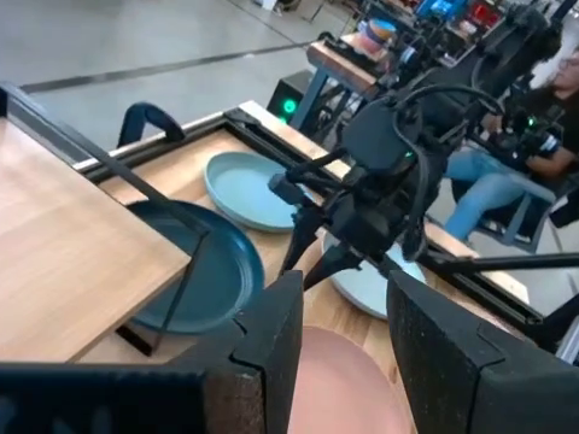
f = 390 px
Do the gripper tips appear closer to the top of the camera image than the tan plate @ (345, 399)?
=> Yes.
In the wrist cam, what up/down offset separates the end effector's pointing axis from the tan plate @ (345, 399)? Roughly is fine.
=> 0.29m down.
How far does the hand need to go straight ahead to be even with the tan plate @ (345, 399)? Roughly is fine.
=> Approximately 0.25m.
